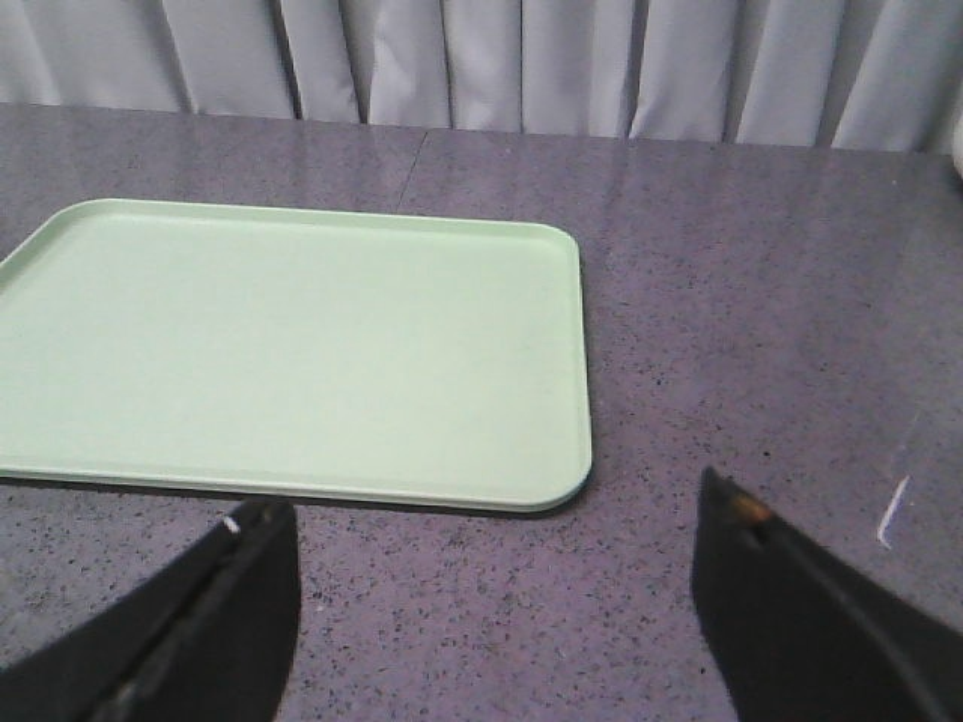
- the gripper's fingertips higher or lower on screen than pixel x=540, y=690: higher
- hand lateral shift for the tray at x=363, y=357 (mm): 70 left
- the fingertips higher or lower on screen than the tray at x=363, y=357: lower
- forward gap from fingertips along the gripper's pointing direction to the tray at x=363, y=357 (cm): 29.7
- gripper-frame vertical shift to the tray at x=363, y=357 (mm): 86 down
